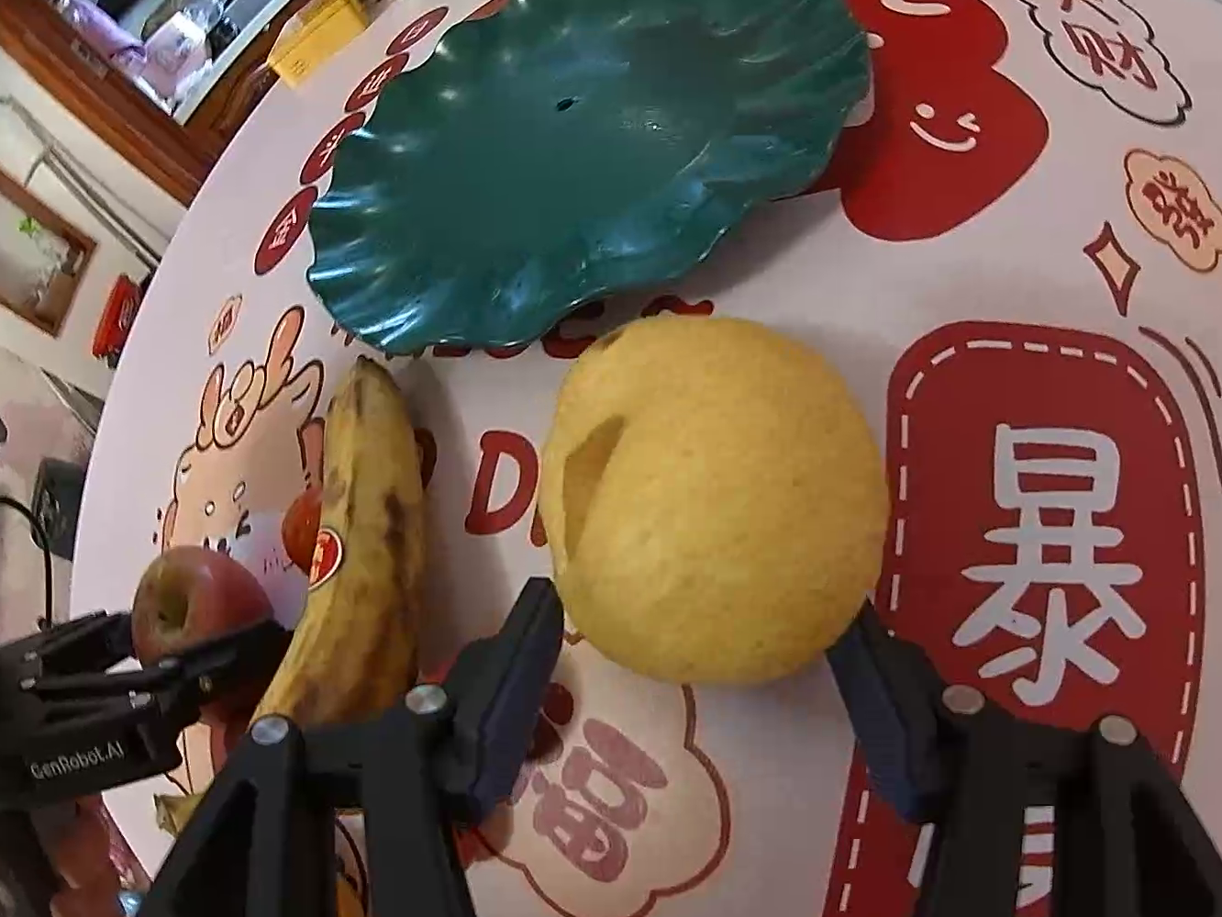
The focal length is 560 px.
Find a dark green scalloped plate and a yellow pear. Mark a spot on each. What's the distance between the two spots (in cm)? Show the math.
Dark green scalloped plate: pixel (580, 139), depth ≈ 18.7 cm
Yellow pear: pixel (713, 500), depth ≈ 7.7 cm
Difference in the image plane ≈ 13.0 cm
Depth difference = 18.7 − 7.7 = 11.0 cm
Straight-line distance = √(difference in the image plane² + depth difference²) = √(13.0² + 11.0²) = 17.0 cm
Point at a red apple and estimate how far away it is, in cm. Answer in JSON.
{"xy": [228, 596], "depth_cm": 13.4}
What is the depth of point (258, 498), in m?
0.188
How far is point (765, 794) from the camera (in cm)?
11.5
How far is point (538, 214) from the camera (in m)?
0.180
